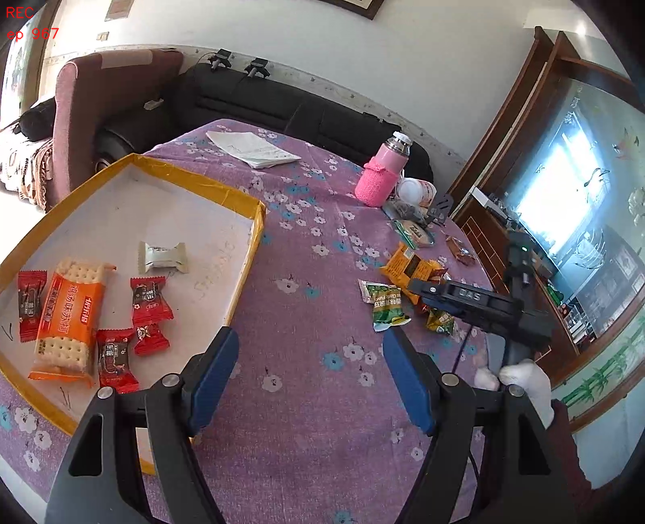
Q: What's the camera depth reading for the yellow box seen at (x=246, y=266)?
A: 9 inches
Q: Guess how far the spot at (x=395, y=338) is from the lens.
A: 4 inches
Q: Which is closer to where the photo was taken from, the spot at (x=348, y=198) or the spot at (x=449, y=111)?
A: The spot at (x=348, y=198)
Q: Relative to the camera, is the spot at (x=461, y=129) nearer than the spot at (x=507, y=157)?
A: Nope
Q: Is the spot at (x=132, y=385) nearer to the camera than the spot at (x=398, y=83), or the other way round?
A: The spot at (x=132, y=385)
